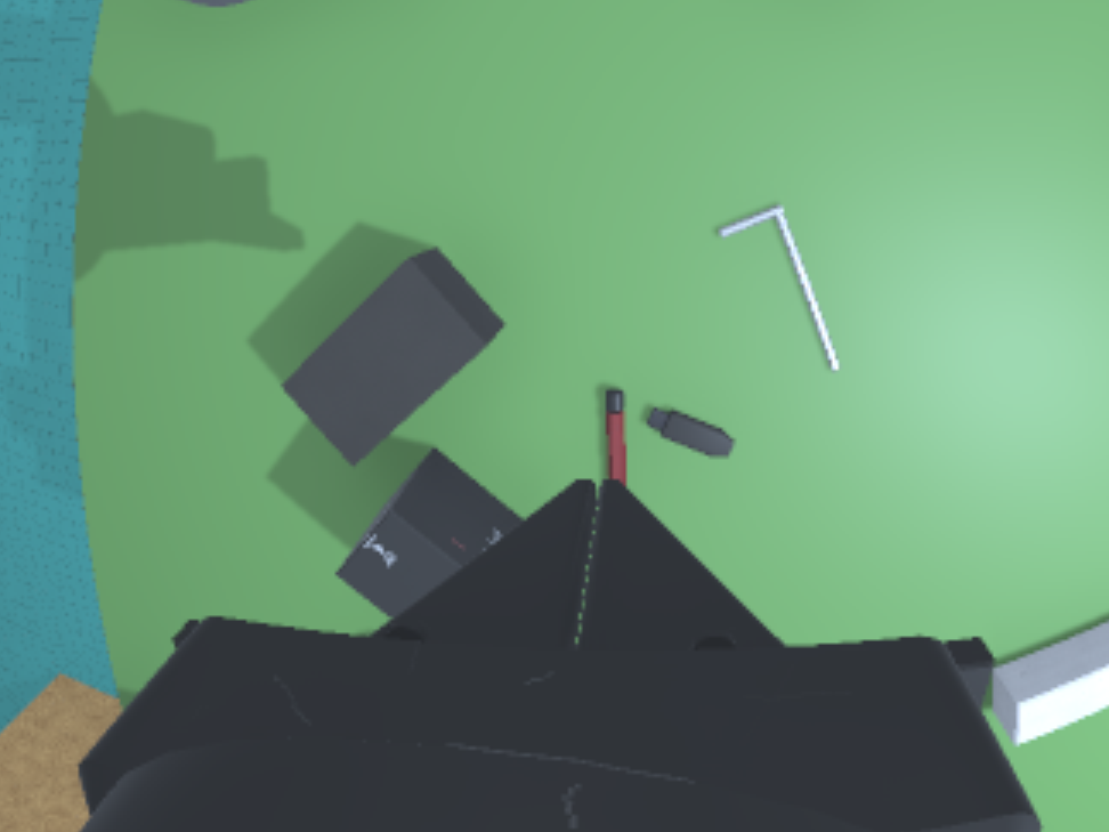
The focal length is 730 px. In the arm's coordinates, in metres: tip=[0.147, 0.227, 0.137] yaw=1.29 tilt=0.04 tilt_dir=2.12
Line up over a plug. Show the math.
Plug: at (693, 433)
Where the gripper would land: (612, 338)
Error right in the image ~ 0.031 m
Error up in the image ~ -0.037 m
Image right, in the arm's axes = (cos(yaw), sin(yaw)) = (cos(1.29), sin(1.29)) = (0.277, 0.961)
Image up, in the arm's axes = (-sin(yaw), cos(yaw)) = (-0.961, 0.277)
Move = error right * image right + error up * image up = 0.031 * (0.277, 0.961) + (-0.037) * (-0.961, 0.277) = (0.044, 0.020) m
Goal = tip + move = (0.147, 0.227) + (0.044, 0.020) = (0.191, 0.247) m
Length of the move = sqrt(0.044**2 + 0.020**2) = 0.048 m
Lined up to begin with (within 0.02 m)? 0.048 >= 0.02, so no
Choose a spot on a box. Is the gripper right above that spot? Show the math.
Box: at (426, 535)
Where the gripper would land: (612, 338)
Error right in the image ~ -0.064 m
Error up in the image ~ -0.055 m
Image right, in the arm's axes = (cos(yaw), sin(yaw)) = (cos(1.29), sin(1.29)) = (0.277, 0.961)
Image up, in the arm's axes = (-sin(yaw), cos(yaw)) = (-0.961, 0.277)
Move = error right * image right + error up * image up = -0.064 * (0.277, 0.961) + (-0.055) * (-0.961, 0.277) = (0.035, -0.077) m
Goal = tip + move = (0.147, 0.227) + (0.035, -0.077) = (0.182, 0.150) m
Length of the move = sqrt(0.035**2 + (-0.077)**2) = 0.085 m
Lined up (within 0.02 m)? 0.085 >= 0.02, so no
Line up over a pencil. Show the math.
Pencil: at (617, 436)
Where the gripper would land: (612, 338)
Error right in the image ~ 0.002 m
Error up in the image ~ -0.038 m
Image right, in the arm's axes = (cos(yaw), sin(yaw)) = (cos(1.29), sin(1.29)) = (0.277, 0.961)
Image up, in the arm's axes = (-sin(yaw), cos(yaw)) = (-0.961, 0.277)
Move = error right * image right + error up * image up = 0.002 * (0.277, 0.961) + (-0.038) * (-0.961, 0.277) = (0.037, -0.009) m
Goal = tip + move = (0.147, 0.227) + (0.037, -0.009) = (0.184, 0.218) m
Length of the move = sqrt(0.037**2 + (-0.009)**2) = 0.038 m
Lined up to begin with (within 0.02 m)? 0.038 >= 0.02, so no
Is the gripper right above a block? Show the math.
Block: at (391, 354)
Where the gripper would land: (612, 338)
Error right in the image ~ -0.077 m
Error up in the image ~ 0.004 m
Image right, in the arm's axes = (cos(yaw), sin(yaw)) = (cos(1.29), sin(1.29)) = (0.277, 0.961)
Image up, in the arm's axes = (-sin(yaw), cos(yaw)) = (-0.961, 0.277)
Move = error right * image right + error up * image up = -0.077 * (0.277, 0.961) + 0.004 * (-0.961, 0.277) = (-0.025, -0.073) m
Goal = tip + move = (0.147, 0.227) + (-0.025, -0.073) = (0.122, 0.154) m
Length of the move = sqrt((-0.025)**2 + (-0.073)**2) = 0.077 m
Lined up (within 0.02 m)? 0.077 >= 0.02, so no
